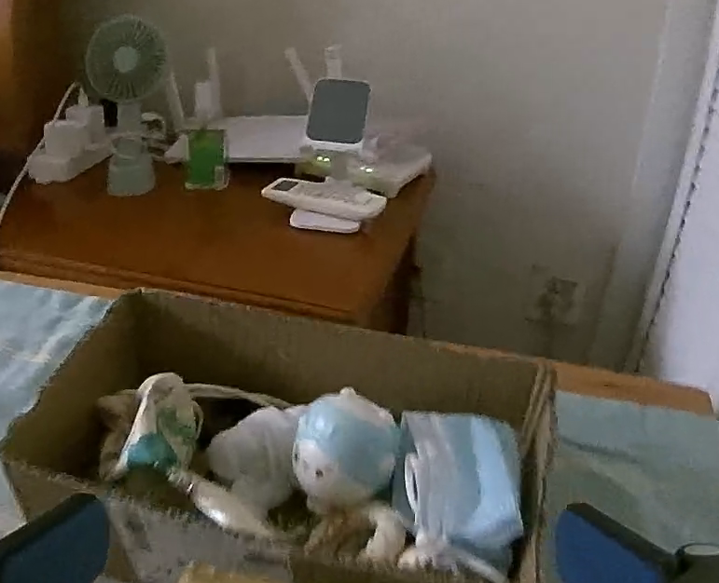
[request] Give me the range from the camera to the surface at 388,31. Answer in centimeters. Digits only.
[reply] 88.5
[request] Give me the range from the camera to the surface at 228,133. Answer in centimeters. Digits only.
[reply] 89.2
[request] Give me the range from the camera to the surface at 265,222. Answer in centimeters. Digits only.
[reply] 75.0
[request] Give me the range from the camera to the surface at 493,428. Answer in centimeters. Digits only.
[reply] 30.9
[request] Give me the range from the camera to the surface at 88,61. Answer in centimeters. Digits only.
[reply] 74.4
